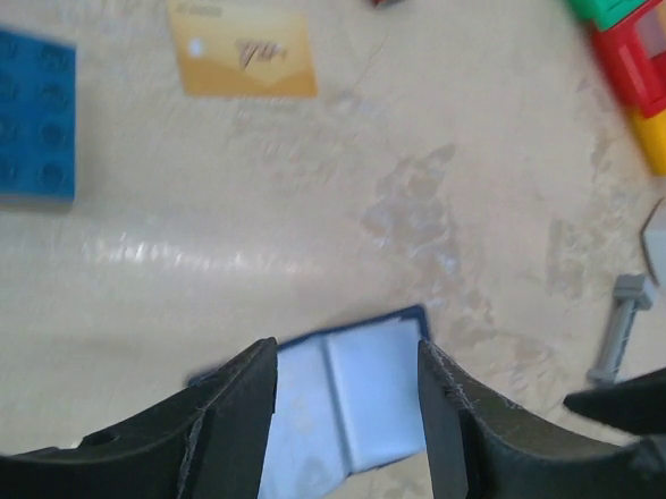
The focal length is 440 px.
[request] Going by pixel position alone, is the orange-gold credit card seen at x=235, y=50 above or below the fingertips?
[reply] Above
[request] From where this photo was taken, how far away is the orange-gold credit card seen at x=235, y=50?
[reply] 25.7 cm
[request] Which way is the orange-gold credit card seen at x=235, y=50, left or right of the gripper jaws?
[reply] Left
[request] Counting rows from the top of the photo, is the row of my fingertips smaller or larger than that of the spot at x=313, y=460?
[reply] Smaller
